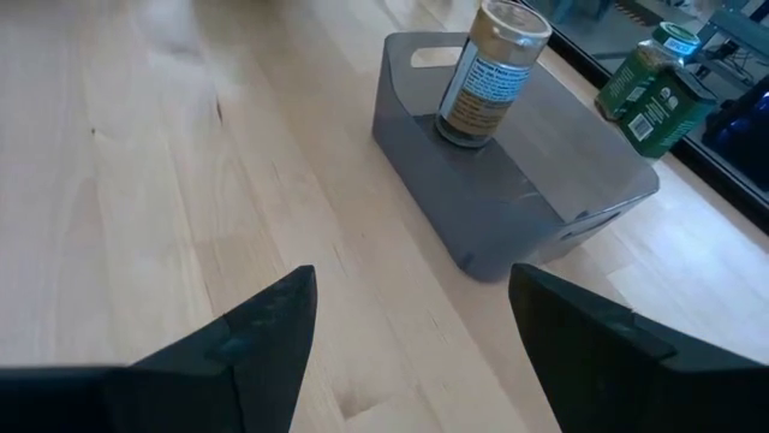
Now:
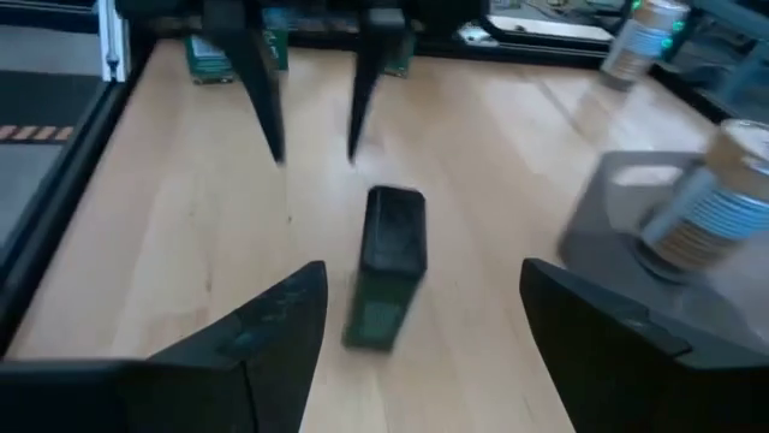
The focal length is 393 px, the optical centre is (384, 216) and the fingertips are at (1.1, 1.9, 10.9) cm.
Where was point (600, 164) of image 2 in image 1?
[387, 46]
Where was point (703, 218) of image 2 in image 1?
[476, 86]
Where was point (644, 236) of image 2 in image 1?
[442, 113]
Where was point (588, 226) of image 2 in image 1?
[389, 110]
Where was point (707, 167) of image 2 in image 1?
[472, 41]
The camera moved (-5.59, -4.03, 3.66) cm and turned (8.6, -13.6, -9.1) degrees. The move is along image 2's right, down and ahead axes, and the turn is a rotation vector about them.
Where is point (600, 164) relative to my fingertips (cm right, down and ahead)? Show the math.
Same point in image 1: (387, 46)
Lens distortion: small
With the camera's turn undone = (387, 46) rotated by (-8.6, 13.6, 9.1) degrees = (502, 117)
Disparity in x = 502 − 600 = -98 px
Pixels from centre = 502 − 384 = 118 px
Depth = (focal length × move right − pixels from centre × move ahead) / disparity = (393 × (-5.59) − 118 × 3.66) / (-98) = (-2196.87 − 431.88) / (-98) = -2628.75 / (-98) = 26.8 cm
Right of the camera ≈ 14.9 cm
Down from the camera ≈ -3.6 cm
From the fingertips = (right, down, depth) − fingertips = (14.9, -3.6, 26.8) − (1.1, 1.9, 10.9) = (13.8, -5.5, 15.9) cm
Between the fingers? no
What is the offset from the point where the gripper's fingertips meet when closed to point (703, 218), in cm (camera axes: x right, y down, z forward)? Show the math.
Same point in image 1: (476, 86)
Lens distortion: small
With the camera's turn undone = (476, 86) rotated by (-8.6, 13.6, 9.1) degrees = (593, 164)
Disparity in x = 593 − 703 = -110 px
Pixels from centre = 593 − 384 = 209 px
Depth = (focal length × move right − pixels from centre × move ahead) / disparity = (393 × (-5.59) − 209 × 3.66) / (-110) = (-2196.87 − 764.94) / (-110) = -2961.81 / (-110) = 26.9 cm
Right of the camera ≈ 22.2 cm
Down from the camera ≈ 0.1 cm
From the fingertips = (right, down, depth) − fingertips = (22.2, 0.1, 26.9) − (1.1, 1.9, 10.9) = (21.1, -1.8, 16.0) cm
Between the fingers? no
